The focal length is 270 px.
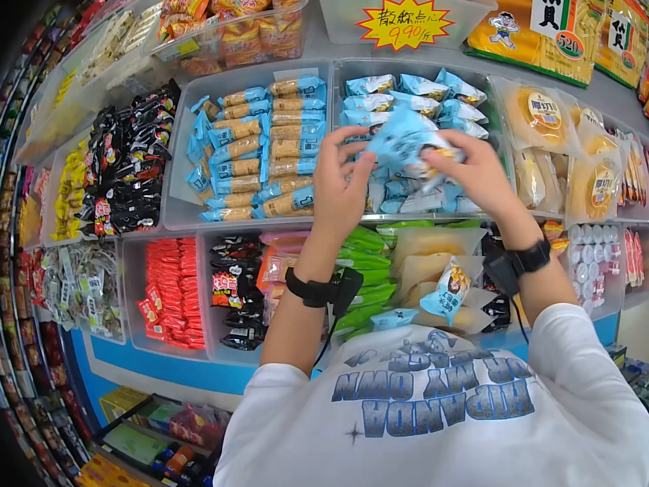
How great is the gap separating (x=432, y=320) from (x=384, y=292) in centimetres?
11.5

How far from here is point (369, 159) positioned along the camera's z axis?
0.29m

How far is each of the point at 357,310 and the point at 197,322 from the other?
40.6 centimetres

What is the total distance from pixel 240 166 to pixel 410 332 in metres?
0.43

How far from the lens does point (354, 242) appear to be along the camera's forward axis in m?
0.48

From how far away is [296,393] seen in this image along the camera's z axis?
0.911 feet

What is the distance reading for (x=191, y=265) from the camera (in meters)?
0.60

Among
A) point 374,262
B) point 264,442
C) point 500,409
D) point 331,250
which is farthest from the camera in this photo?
point 374,262

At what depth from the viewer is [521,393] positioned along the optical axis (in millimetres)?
167

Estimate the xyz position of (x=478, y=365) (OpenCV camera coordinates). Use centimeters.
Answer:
(15.4, 12.9, 22.1)

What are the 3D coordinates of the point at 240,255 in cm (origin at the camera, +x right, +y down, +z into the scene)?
(-19.1, 2.6, 58.4)

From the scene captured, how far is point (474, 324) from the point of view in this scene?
412mm

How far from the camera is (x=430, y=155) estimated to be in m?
0.29

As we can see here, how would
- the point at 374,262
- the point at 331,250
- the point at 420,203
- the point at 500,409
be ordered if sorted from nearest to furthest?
the point at 500,409 < the point at 331,250 < the point at 420,203 < the point at 374,262

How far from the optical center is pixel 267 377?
33.4cm

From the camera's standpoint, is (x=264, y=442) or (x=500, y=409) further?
(x=264, y=442)

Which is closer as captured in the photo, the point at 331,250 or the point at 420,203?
the point at 331,250

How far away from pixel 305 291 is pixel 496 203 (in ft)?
0.87

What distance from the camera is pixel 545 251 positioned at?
25.2 cm

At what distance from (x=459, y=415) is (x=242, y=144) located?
0.52 meters

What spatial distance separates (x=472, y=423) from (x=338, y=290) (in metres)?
0.25

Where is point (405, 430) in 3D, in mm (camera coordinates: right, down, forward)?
(65, 170, 189)
